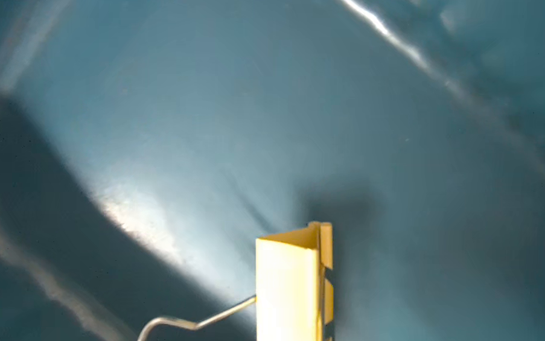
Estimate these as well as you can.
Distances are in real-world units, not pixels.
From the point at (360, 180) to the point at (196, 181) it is 0.05 m.
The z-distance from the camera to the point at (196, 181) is 0.14 m.
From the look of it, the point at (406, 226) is 0.13 m from the camera.
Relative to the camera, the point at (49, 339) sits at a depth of 0.14 m.
